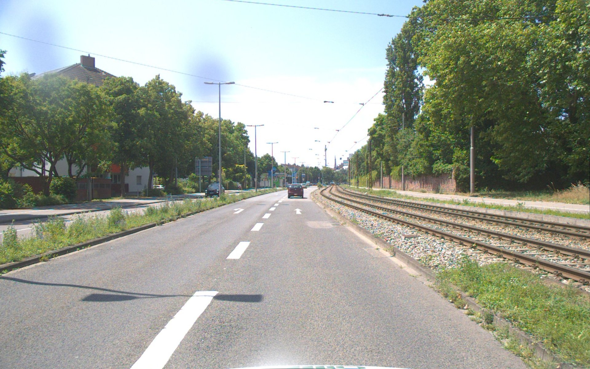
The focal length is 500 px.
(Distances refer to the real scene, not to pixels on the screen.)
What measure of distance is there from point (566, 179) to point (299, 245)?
1248 inches

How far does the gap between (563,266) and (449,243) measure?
12.9ft

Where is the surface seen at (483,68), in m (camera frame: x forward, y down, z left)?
(31.71, -6.89, -11.76)

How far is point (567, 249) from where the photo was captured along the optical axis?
10.1 meters

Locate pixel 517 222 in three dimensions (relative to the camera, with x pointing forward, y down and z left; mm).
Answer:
(17493, 1364, -7665)

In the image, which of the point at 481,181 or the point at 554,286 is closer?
the point at 554,286

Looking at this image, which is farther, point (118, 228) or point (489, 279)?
point (118, 228)

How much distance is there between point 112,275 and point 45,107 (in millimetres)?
30066

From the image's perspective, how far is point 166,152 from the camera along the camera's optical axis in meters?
60.2

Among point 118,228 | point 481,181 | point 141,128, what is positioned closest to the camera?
point 118,228

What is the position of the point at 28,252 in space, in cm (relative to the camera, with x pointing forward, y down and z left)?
(966, 131, 529)

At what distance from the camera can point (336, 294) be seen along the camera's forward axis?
6.92 meters

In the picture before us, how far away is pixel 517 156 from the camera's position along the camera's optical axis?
37056mm

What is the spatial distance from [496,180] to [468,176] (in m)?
2.46

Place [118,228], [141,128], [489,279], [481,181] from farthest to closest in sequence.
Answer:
[141,128] > [481,181] > [118,228] > [489,279]

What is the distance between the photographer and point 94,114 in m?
40.0

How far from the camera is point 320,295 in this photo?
680cm

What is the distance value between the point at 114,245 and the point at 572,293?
10.2 metres

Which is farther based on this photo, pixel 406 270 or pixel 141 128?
pixel 141 128

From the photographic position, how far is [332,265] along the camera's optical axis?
365 inches

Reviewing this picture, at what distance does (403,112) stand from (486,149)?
95.7ft

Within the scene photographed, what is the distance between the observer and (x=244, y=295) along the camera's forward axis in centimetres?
695

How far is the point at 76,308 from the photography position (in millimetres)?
6125
